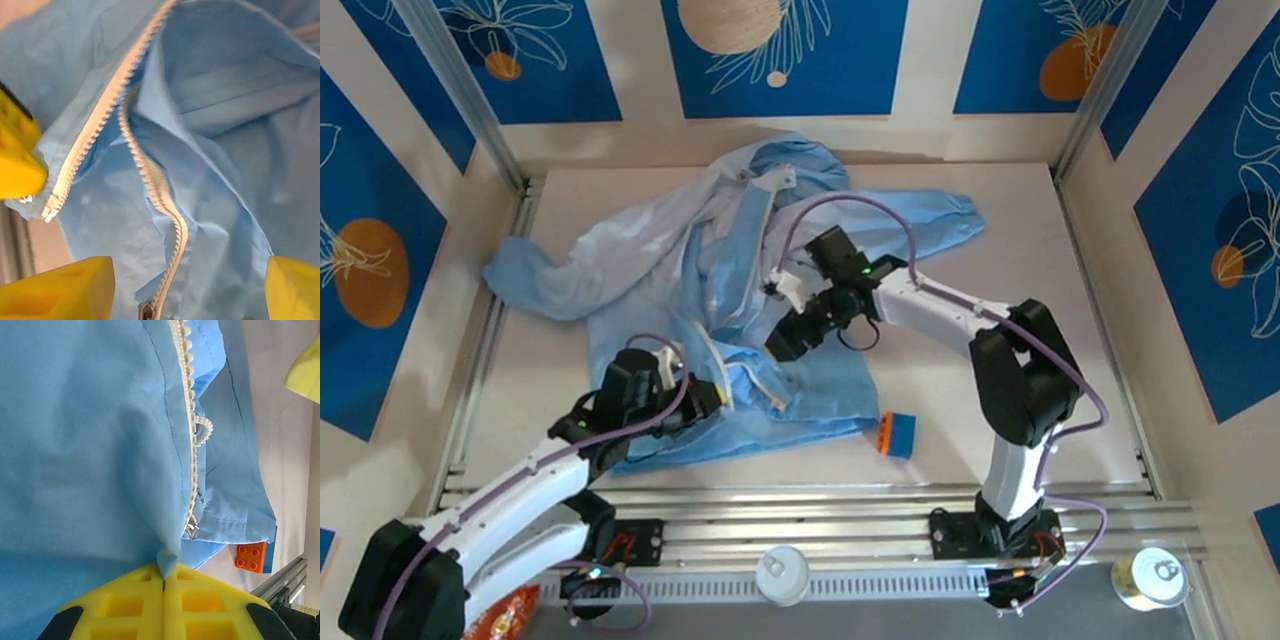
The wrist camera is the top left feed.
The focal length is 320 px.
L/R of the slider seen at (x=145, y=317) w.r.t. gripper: left
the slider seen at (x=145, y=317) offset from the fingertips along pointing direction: 1.9 in
